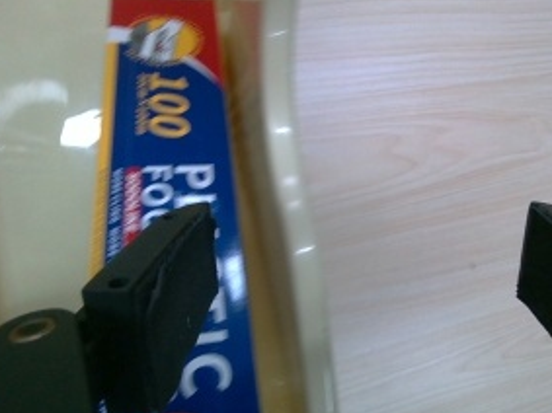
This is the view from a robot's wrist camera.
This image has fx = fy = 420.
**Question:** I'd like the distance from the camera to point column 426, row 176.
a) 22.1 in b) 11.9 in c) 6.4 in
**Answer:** b

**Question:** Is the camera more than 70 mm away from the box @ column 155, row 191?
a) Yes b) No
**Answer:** a

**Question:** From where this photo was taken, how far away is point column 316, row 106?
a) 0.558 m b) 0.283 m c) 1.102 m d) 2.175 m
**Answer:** b

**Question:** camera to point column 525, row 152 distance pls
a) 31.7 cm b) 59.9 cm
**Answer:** a

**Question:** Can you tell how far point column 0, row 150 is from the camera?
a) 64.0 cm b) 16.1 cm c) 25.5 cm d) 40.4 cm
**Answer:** c

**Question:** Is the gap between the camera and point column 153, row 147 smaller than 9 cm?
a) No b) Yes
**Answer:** a

